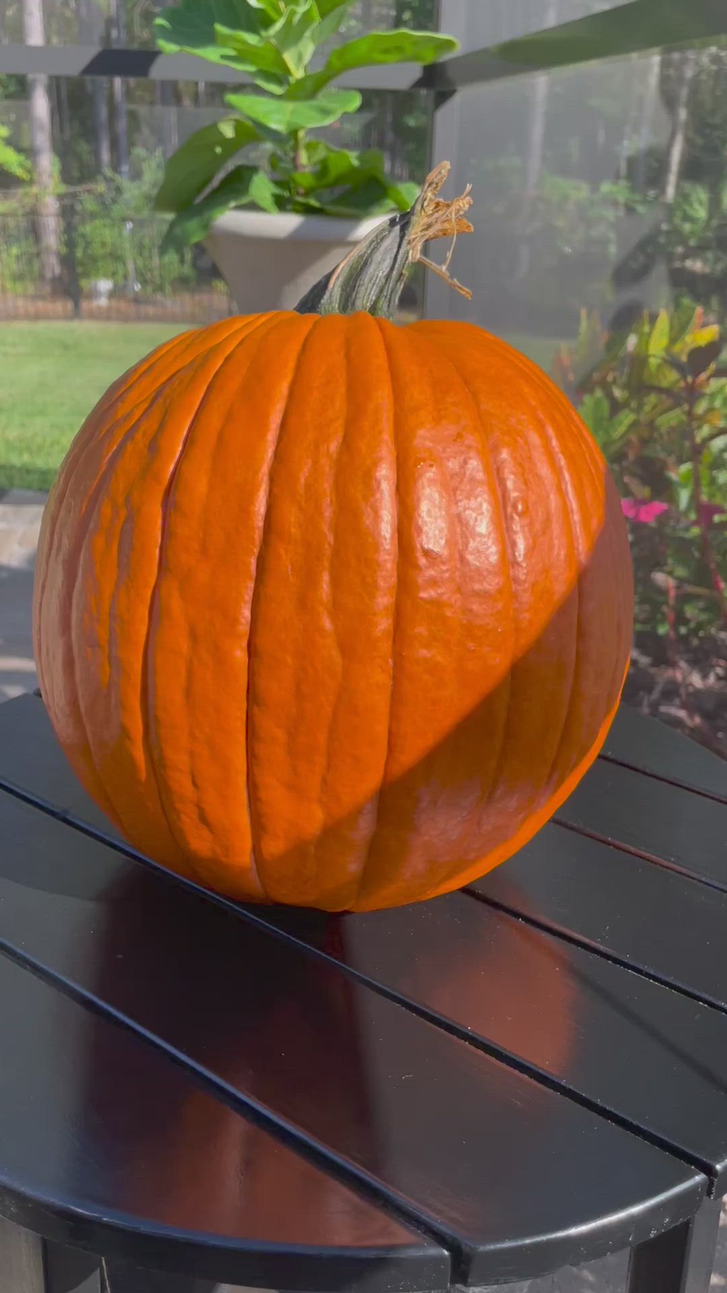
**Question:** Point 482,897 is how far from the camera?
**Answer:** 92.9 cm

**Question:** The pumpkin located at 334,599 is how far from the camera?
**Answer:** 81.7 cm

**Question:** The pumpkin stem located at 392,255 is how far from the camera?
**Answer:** 88.2 cm

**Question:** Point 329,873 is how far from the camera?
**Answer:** 86.3 cm

